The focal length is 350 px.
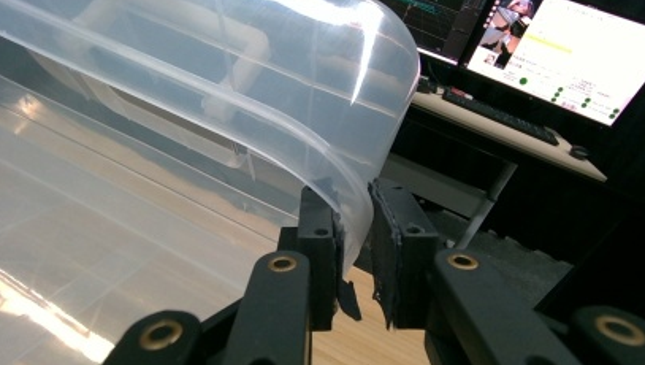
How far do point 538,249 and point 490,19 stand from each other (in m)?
1.404

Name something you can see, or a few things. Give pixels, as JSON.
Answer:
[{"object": "clear plastic lidded box", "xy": [146, 151]}]

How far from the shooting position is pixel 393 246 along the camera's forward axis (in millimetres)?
78

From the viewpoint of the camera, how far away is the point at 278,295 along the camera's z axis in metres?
0.061

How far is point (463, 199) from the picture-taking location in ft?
5.217

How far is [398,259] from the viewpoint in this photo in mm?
78

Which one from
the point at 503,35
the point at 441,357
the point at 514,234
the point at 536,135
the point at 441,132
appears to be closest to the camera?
the point at 441,357

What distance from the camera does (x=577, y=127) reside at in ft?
4.803

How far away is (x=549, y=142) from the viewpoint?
3.885ft

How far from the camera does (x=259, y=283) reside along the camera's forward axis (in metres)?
0.064

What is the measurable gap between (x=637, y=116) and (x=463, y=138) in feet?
3.836

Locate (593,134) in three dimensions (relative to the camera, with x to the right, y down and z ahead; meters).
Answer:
(1.272, -0.227, 1.598)

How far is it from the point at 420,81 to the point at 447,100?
0.457 feet

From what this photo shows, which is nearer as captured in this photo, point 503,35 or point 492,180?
point 503,35

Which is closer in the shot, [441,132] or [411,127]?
[441,132]

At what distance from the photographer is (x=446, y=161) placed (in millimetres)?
1856

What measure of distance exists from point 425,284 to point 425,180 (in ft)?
5.295

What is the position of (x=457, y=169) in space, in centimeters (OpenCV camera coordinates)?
(73.0, -7.3, 185.8)
